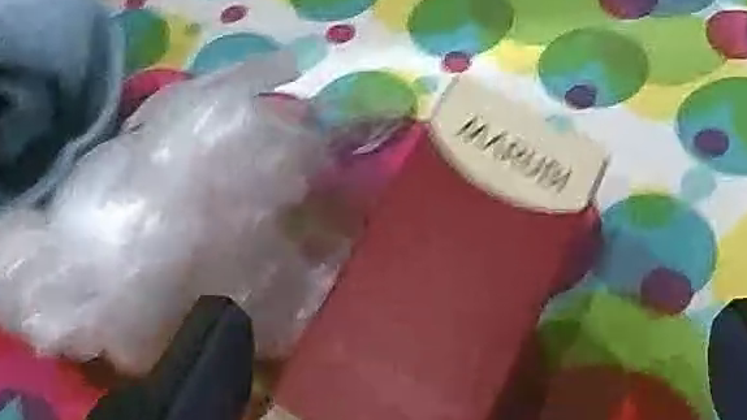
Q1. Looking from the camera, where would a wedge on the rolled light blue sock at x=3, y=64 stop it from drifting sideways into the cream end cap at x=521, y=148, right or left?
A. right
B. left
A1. A. right

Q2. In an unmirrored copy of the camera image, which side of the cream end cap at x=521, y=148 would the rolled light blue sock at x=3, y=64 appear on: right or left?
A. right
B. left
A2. B. left

